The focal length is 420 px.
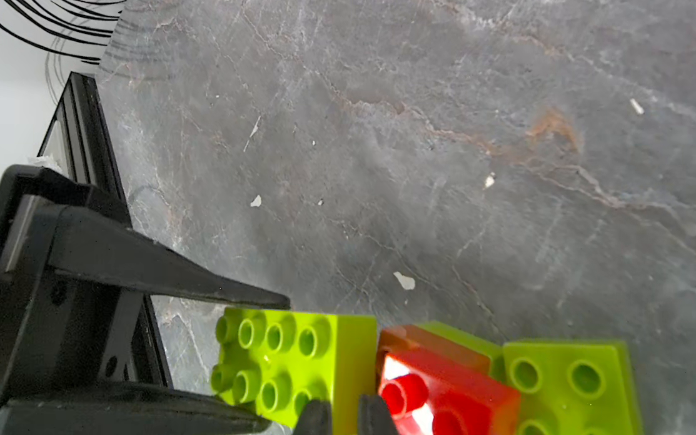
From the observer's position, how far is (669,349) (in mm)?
127

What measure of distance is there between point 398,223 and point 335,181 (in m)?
0.046

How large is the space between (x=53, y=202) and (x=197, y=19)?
244mm

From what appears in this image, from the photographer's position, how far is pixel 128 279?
0.143m

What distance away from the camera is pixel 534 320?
0.497 ft

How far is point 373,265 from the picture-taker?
7.80 inches

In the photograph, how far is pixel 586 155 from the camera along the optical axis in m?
0.145

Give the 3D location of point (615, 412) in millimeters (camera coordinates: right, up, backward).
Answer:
(71, -48, -117)

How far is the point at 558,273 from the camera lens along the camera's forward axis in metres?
0.147

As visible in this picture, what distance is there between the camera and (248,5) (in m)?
0.294

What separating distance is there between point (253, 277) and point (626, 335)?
187 mm

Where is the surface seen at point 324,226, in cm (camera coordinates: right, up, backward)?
(-1.3, -0.4, -22.2)

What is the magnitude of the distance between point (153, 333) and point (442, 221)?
0.251 metres

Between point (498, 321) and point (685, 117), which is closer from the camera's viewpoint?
point (685, 117)

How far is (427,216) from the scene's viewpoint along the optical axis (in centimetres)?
18.2

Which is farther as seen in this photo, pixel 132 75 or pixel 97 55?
pixel 97 55

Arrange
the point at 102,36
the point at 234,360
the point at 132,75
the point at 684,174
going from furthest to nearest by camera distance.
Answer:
the point at 102,36, the point at 132,75, the point at 234,360, the point at 684,174

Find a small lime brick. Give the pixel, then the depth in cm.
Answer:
[575,407], 12.3 cm
